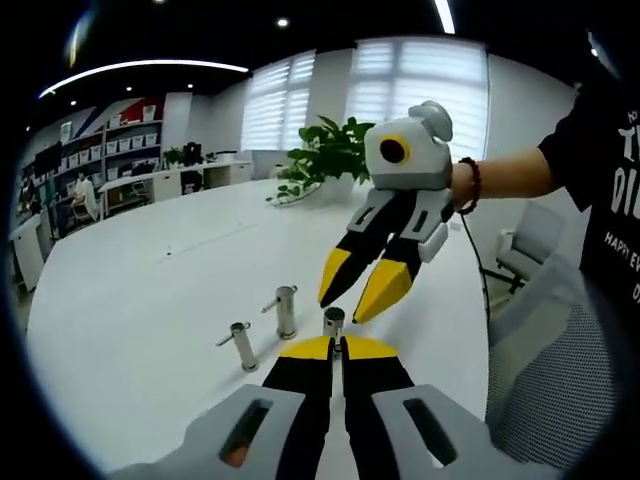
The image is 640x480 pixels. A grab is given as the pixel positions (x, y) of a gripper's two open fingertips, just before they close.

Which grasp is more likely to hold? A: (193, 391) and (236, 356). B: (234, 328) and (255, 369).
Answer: B

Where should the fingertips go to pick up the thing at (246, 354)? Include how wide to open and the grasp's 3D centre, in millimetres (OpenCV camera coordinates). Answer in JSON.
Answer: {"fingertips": [[230, 344], [256, 352]], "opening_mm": 28, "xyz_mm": [-85, 100, 171]}

